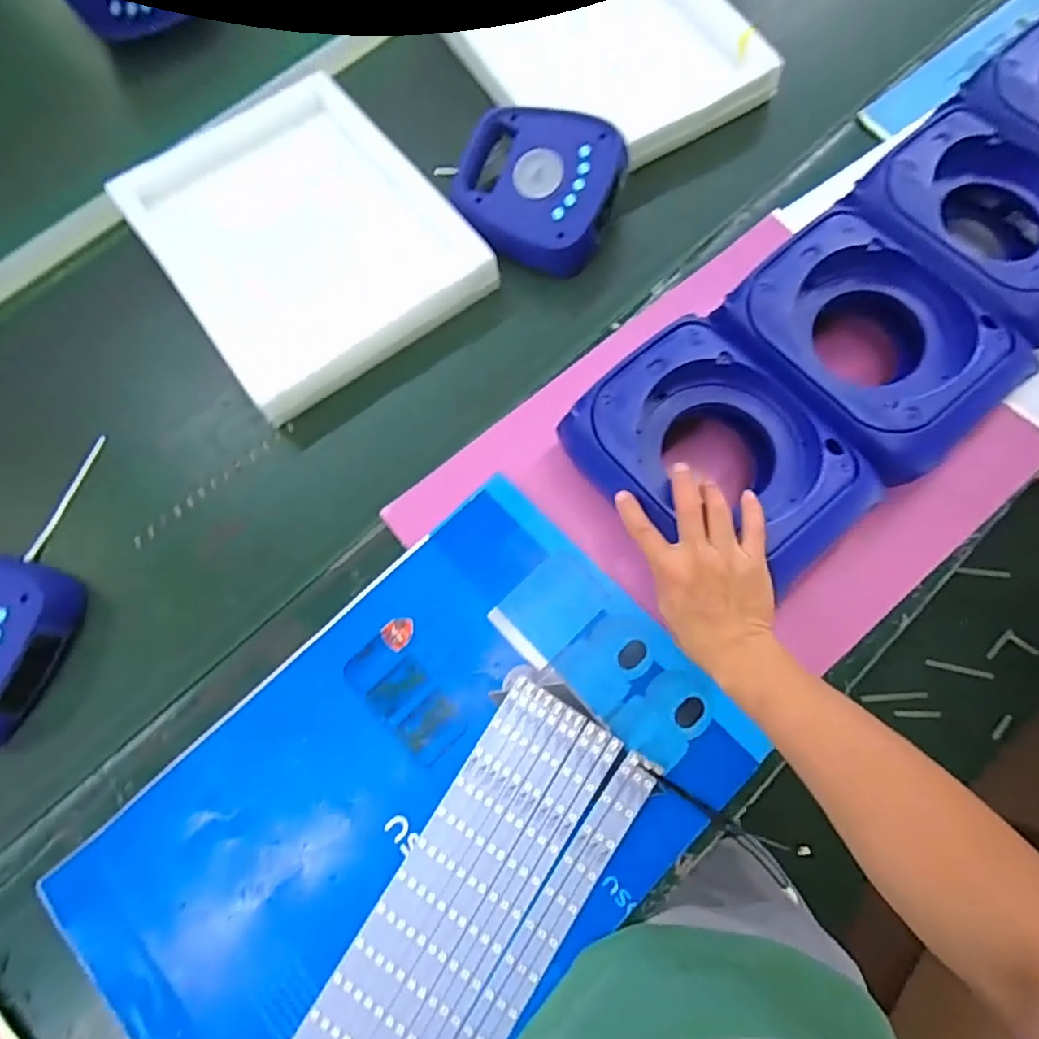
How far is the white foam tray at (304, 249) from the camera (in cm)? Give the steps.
Edges: (227, 119), (388, 358)
Physical size: about 31.4 cm
Apparent size = sqrt((388 - 227)^2 + (358 - 119)^2) = 288 px
Focal length: about 600 px
Depth = focal length * physical size / apparent size = 600 * 31.4 / 288 = 65.4 cm
